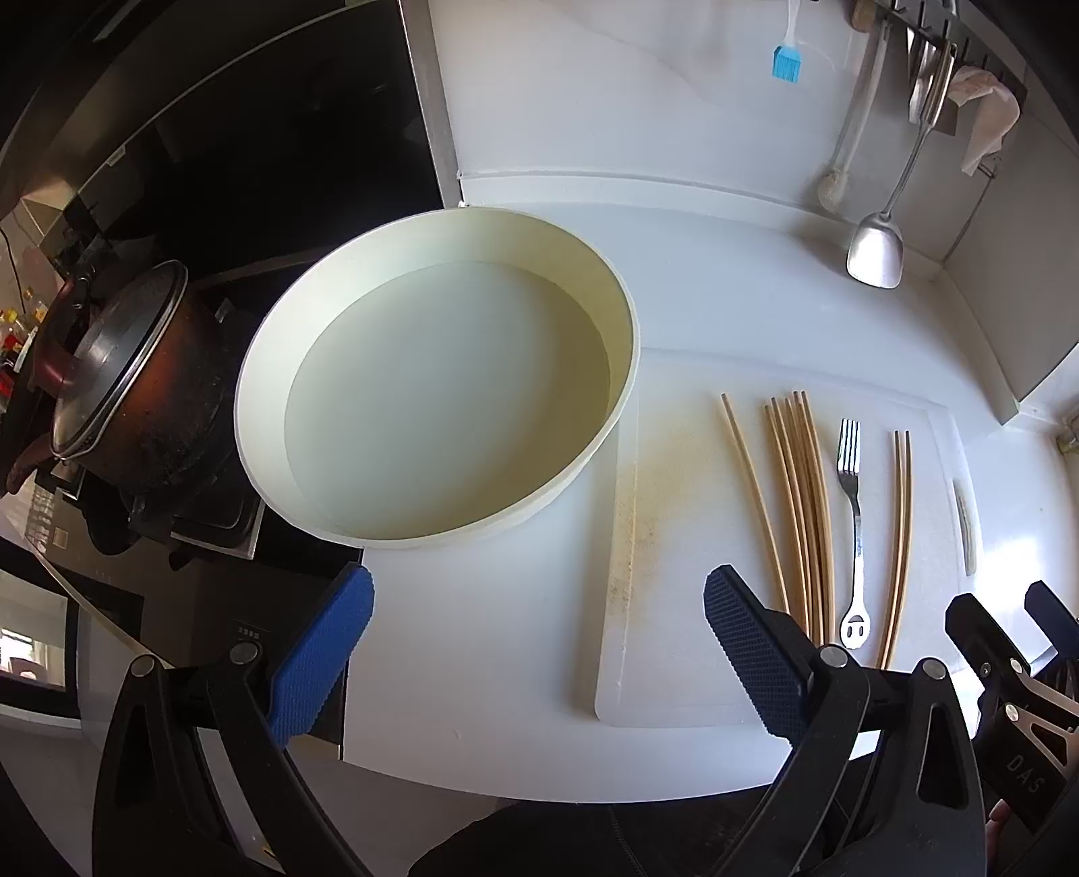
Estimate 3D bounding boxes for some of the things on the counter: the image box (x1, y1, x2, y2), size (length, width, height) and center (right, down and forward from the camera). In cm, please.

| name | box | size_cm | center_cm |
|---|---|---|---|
| cream round basin | [235, 207, 639, 547] | [28.8, 27.5, 7.2] | [-8.2, -5.9, 29.6] |

